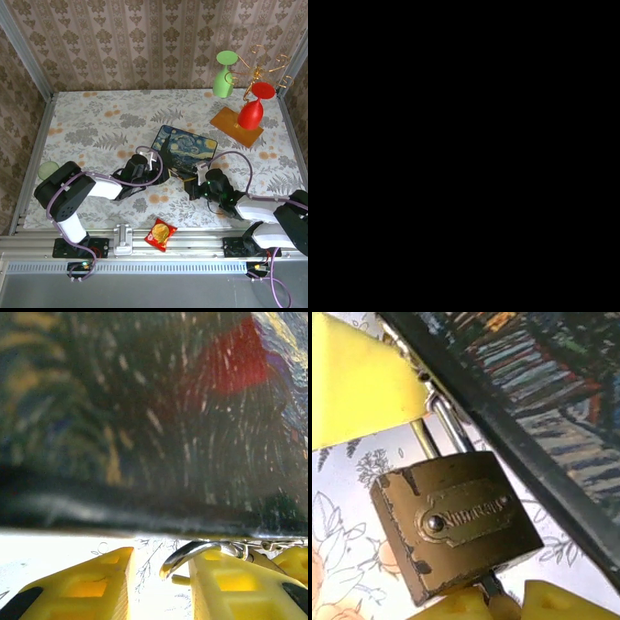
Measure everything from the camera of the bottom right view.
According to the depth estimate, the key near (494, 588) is 86 mm from the camera.
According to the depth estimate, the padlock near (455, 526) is 89 mm from the camera.
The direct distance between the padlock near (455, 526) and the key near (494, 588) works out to 15 mm.
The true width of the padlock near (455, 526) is 30 mm.
